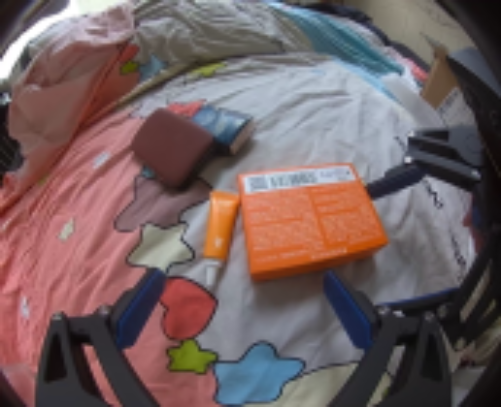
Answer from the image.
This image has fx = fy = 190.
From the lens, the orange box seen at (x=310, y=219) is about 0.121m away.
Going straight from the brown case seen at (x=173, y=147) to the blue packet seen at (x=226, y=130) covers 0.051m.
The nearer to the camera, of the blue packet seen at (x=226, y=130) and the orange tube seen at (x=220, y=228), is the orange tube.
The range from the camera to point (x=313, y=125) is 0.197m.
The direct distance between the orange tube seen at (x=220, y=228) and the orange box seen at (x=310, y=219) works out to 0.062m.
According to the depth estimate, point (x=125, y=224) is 0.151m from the camera.
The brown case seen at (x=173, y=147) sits 0.161m from the camera.
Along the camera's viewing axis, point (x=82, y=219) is 0.154m out.
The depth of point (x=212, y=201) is 0.148m.
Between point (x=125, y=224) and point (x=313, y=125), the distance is 0.223m.
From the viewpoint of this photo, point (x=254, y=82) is 0.248m away.
